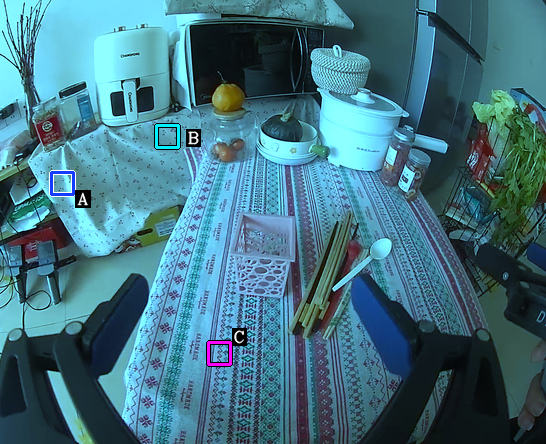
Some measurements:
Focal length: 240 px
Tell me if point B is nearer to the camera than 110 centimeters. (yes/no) yes
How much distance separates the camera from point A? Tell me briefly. About 50.9 centimeters from the camera.
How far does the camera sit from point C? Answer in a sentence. I'd say 27.3 centimeters.
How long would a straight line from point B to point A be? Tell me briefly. Looks like 36.8 centimeters.
